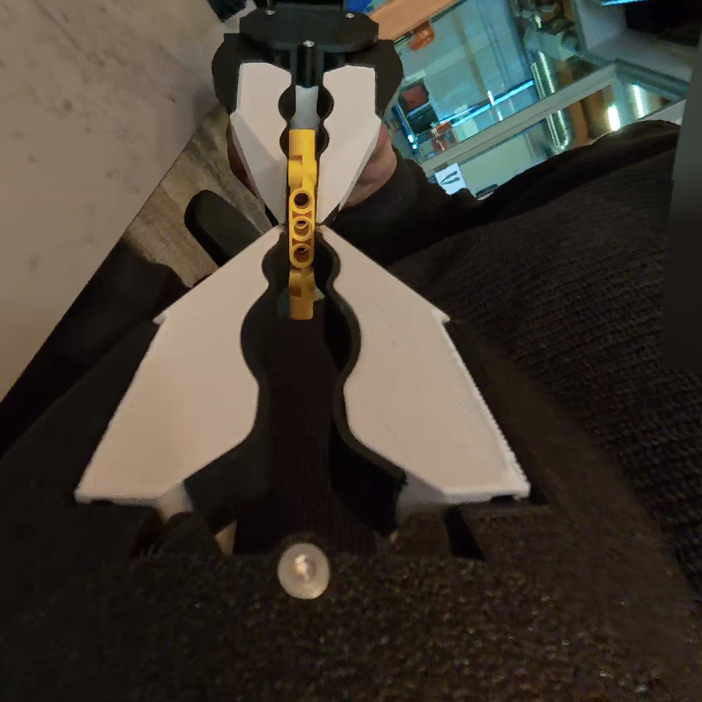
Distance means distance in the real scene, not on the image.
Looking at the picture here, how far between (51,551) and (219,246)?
0.338 metres

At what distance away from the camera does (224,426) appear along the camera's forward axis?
2.93 inches

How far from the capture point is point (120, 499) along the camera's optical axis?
0.065 meters

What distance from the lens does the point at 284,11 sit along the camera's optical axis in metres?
0.220

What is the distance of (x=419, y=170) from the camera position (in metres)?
0.368

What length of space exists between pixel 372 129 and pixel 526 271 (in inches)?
4.87

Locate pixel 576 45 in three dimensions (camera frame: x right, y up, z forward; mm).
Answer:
(2152, 2941, 4200)

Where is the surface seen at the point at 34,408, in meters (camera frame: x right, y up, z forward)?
(-0.078, -0.013, 0.110)

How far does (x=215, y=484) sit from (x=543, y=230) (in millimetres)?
256

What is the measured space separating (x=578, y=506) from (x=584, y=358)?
170mm

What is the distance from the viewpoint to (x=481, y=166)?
475.9cm

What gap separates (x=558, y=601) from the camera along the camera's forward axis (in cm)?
5.7

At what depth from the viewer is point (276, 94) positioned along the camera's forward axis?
0.610 ft

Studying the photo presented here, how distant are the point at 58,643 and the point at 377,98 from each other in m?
0.205

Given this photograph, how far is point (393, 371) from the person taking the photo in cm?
8.6

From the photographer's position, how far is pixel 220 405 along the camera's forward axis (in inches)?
3.04

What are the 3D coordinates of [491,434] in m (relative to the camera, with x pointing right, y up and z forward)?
(0.022, -0.012, 0.077)

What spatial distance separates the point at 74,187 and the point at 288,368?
0.439 ft
